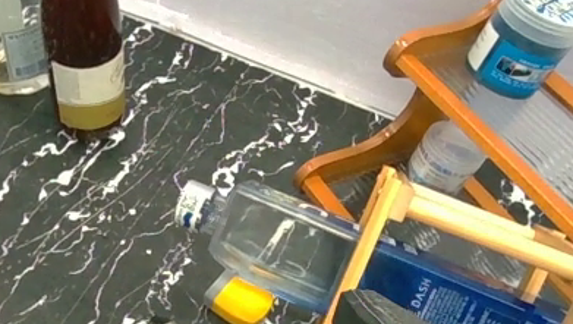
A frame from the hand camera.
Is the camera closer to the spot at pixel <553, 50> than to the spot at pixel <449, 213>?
No

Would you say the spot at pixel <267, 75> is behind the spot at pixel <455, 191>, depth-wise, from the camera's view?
Yes

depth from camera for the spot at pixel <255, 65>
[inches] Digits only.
30.4

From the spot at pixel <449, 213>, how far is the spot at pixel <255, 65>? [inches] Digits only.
17.7

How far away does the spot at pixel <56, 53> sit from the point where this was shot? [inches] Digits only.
22.4

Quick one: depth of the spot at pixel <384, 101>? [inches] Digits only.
29.8

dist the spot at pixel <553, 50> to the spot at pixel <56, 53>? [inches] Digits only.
16.3

